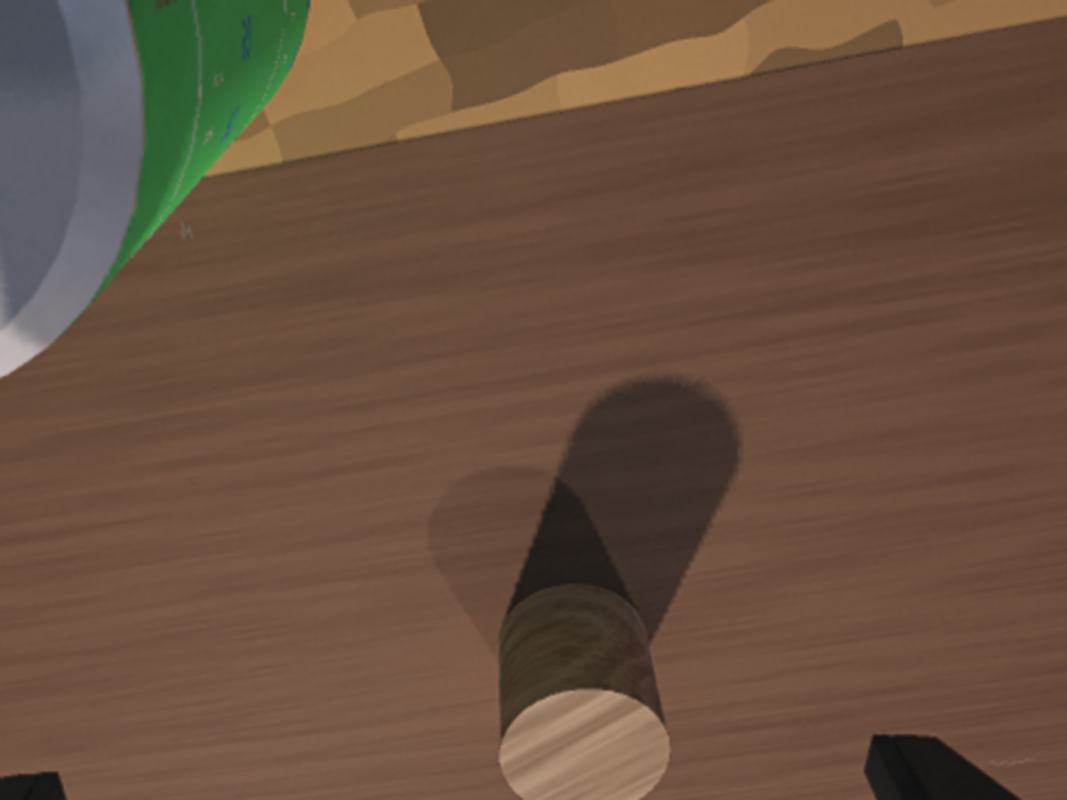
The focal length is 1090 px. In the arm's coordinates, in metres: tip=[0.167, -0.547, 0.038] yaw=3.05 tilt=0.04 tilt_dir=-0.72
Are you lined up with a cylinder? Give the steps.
Cylinder: pixel (578, 702)
Going straight down, the gripper lands at: (475, 319)
Error right in the image: about 0.021 m
Error up in the image: about -0.072 m
Image right, in the arm's axes = (cos(yaw), sin(yaw)) = (cos(3.05), sin(3.05)) = (-0.996, 0.091)
Image up, in the arm's axes = (-sin(yaw), cos(yaw)) = (-0.091, -0.996)
Move = error right * image right + error up * image up = 0.021 * (-0.996, 0.091) + (-0.072) * (-0.091, -0.996) = (-0.014, 0.074) m
New position = tip + move = (0.167, -0.547) + (-0.014, 0.074) = (0.153, -0.473) m
Distance to move = sqrt((-0.014)^2 + 0.074^2) = 0.075 m
Lined up (within 0.02 m)? 0.075 >= 0.02, so no
